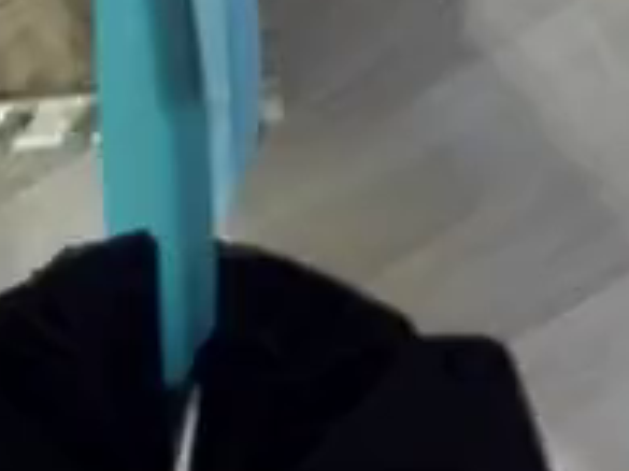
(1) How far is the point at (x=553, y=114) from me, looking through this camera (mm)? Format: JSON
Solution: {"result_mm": 408}
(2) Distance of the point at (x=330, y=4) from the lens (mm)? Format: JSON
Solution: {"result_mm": 392}
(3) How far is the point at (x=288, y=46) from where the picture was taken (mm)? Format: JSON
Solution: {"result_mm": 393}
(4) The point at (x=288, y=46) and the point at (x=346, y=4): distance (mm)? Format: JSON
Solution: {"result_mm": 23}
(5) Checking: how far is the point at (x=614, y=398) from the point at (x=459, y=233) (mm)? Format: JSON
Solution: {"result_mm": 82}
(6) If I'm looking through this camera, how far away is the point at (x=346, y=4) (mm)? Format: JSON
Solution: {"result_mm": 392}
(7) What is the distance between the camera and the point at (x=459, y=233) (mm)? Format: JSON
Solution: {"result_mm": 414}
